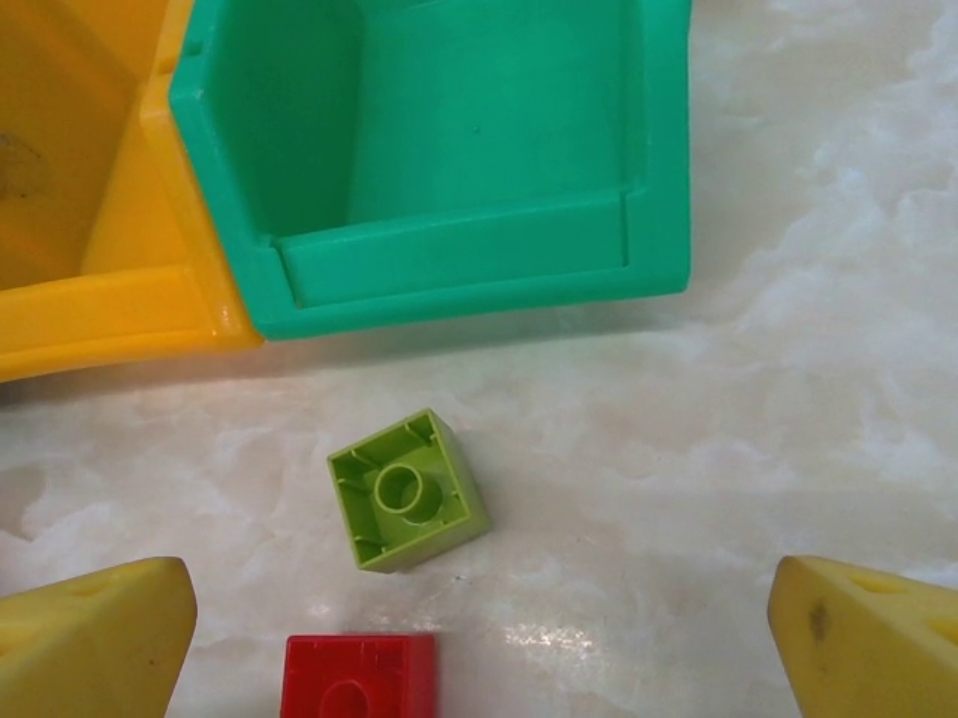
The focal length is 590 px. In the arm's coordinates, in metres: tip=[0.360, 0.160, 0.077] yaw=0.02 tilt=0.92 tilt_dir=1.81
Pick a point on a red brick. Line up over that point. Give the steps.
Red brick: pixel (359, 676)
Spot straight below the gripper: (552, 607)
Gap right in the image ≈ -0.043 m
Gap up in the image ≈ -0.015 m
Image right, in the arm's axes = (cos(yaw), sin(yaw)) = (cos(0.02), sin(0.02)) = (1.000, 0.020)
Image up, in the arm's axes = (-sin(yaw), cos(yaw)) = (-0.020, 1.000)
Move = gap right × image right + gap up × image up = -0.043 × (1.000, 0.020) + (-0.015) × (-0.020, 1.000) = (-0.043, -0.016) m
New position = tip + move = (0.360, 0.160) + (-0.043, -0.016) = (0.317, 0.144) m
Distance to move = √((-0.043)² + (-0.016)²) = 0.046 m
Lined up already (within 0.02 m)? 0.046 ≥ 0.02, so no
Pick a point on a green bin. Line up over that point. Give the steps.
Green bin: pixel (451, 284)
Spot straight below the gripper: (552, 607)
Gap right in the image ≈ -0.016 m
Gap up in the image ≈ 0.078 m
Image right, in the arm's axes = (cos(yaw), sin(yaw)) = (cos(0.02), sin(0.02)) = (1.000, 0.020)
Image up, in the arm's axes = (-sin(yaw), cos(yaw)) = (-0.020, 1.000)
Move = gap right × image right + gap up × image up = -0.016 × (1.000, 0.020) + 0.078 × (-0.020, 1.000) = (-0.018, 0.078) m
New position = tip + move = (0.360, 0.160) + (-0.018, 0.078) = (0.342, 0.238) m
Distance to move = √((-0.018)² + 0.078²) = 0.080 m
Lined up already (within 0.02 m)? 0.080 ≥ 0.02, so no
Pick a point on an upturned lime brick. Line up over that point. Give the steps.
Upturned lime brick: pixel (407, 489)
Spot straight below the gripper: (552, 607)
Gap right in the image ≈ -0.037 m
Gap up in the image ≈ 0.031 m
Image right, in the arm's axes = (cos(yaw), sin(yaw)) = (cos(0.02), sin(0.02)) = (1.000, 0.020)
Image up, in the arm's axes = (-sin(yaw), cos(yaw)) = (-0.020, 1.000)
Move = gap right × image right + gap up × image up = -0.037 × (1.000, 0.020) + 0.031 × (-0.020, 1.000) = (-0.038, 0.030) m
New position = tip + move = (0.360, 0.160) + (-0.038, 0.030) = (0.322, 0.190) m
Distance to move = √((-0.038)² + 0.030²) = 0.048 m
Lined up already (within 0.02 m)? 0.048 ≥ 0.02, so no
